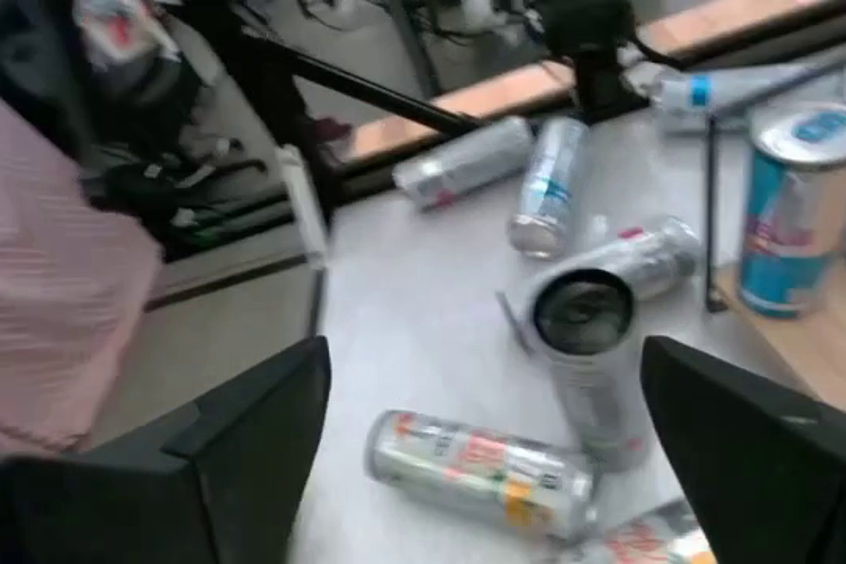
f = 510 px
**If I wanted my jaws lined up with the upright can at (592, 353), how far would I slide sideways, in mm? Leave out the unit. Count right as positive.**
64

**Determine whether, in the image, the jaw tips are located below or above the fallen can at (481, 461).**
above

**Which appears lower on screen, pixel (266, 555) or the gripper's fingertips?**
pixel (266, 555)

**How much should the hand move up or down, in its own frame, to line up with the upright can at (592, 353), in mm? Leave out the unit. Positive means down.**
63

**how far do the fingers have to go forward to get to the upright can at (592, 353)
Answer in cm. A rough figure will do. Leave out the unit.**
12

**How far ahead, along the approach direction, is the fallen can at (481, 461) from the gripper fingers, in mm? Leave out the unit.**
172

